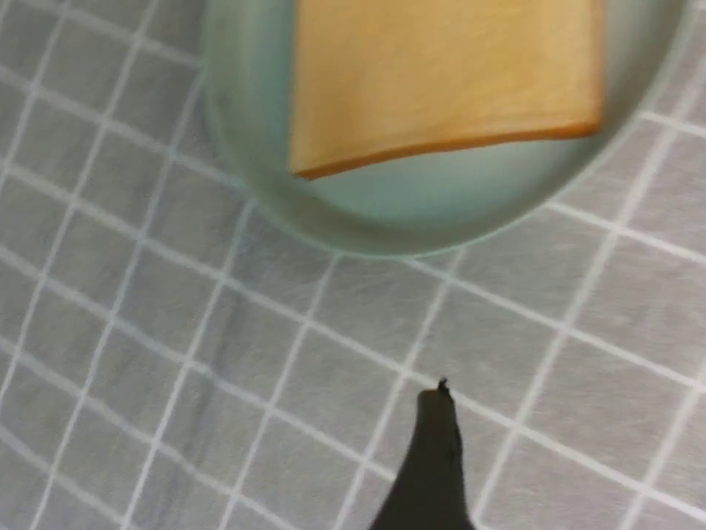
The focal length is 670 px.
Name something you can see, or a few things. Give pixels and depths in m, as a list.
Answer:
- mint-green plate [402, 214]: 0.266 m

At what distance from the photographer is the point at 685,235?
0.752 feet

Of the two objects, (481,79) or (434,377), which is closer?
(481,79)

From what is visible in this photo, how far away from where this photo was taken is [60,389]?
32.9 centimetres

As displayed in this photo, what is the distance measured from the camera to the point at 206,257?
0.302 m

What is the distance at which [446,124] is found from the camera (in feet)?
0.778

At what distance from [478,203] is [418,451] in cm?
17.3

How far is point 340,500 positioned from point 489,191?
5.42 inches

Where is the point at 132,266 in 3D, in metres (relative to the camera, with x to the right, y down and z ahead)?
(-0.105, 0.001, 0.317)

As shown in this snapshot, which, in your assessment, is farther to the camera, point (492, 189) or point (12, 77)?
point (12, 77)

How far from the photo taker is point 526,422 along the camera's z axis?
0.246m

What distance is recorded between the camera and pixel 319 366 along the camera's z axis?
0.913 ft

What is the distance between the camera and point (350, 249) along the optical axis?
0.869ft

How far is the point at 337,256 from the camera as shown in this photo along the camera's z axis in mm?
278

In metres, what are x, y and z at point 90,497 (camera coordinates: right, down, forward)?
(-0.125, 0.111, 0.318)

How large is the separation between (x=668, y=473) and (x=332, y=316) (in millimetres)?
136

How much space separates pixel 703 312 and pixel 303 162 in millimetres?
155

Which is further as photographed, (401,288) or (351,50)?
(401,288)
